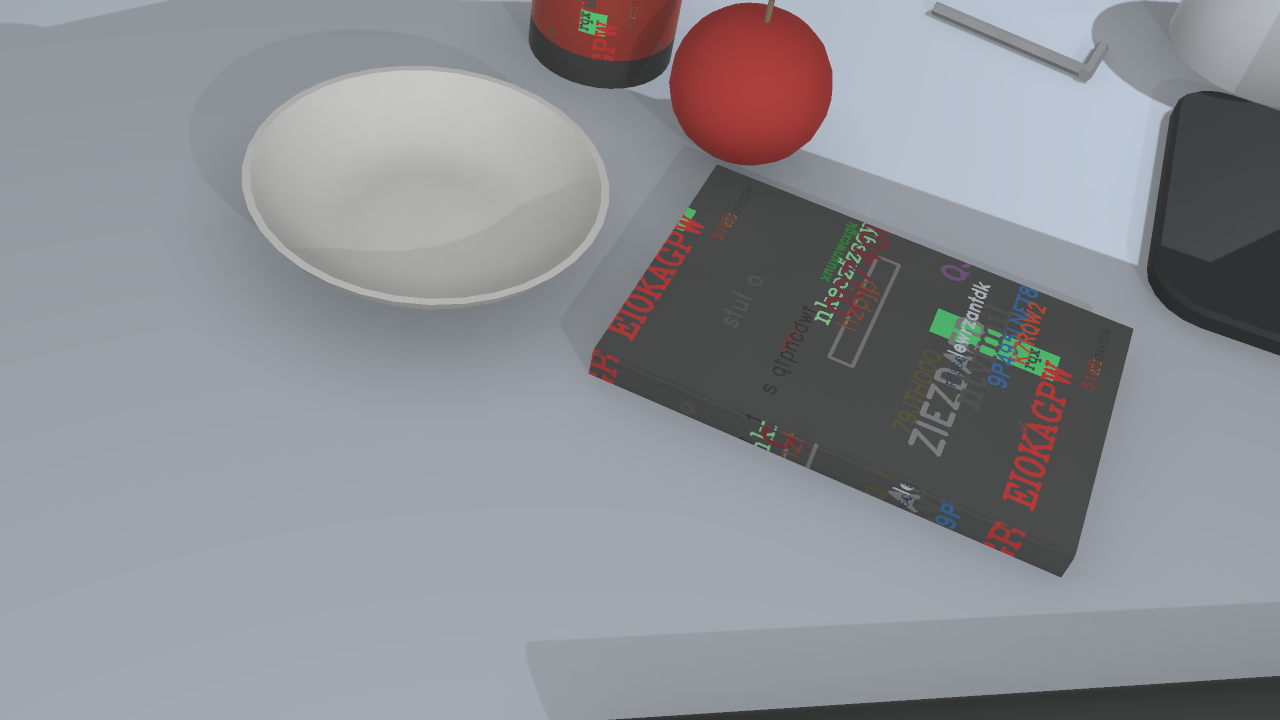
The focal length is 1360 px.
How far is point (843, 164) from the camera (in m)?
0.599
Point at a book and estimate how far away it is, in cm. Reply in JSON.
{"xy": [875, 365], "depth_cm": 50.0}
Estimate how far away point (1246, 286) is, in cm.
56.7
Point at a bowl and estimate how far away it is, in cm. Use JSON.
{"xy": [425, 186], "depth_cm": 54.3}
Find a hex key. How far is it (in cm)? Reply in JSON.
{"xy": [1025, 44], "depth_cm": 67.7}
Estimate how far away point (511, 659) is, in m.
0.412
